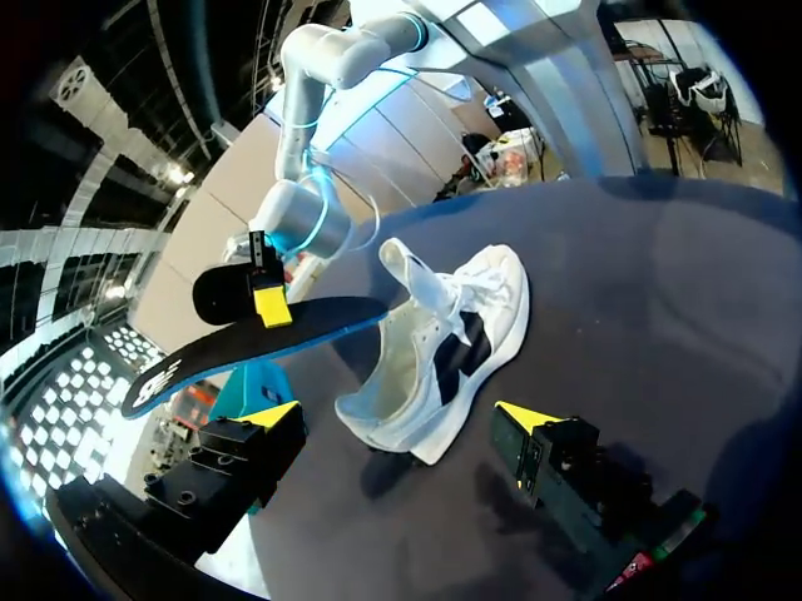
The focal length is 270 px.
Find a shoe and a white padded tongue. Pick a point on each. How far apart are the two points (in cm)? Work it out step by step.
Shoe: at (460, 324), depth: about 26.1 cm
White padded tongue: at (424, 287), depth: about 22.9 cm
Difference in the image plane: about 5.3 cm
Depth difference = 26.1 - 22.9 = 3.2 cm
Straight-line distance = sqrt(difference in the image plane^2 + depth difference^2) = sqrt(5.3^2 + 3.2^2) = 6.2 cm
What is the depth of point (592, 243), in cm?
27.1
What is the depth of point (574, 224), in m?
0.308
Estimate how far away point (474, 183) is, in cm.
241.8
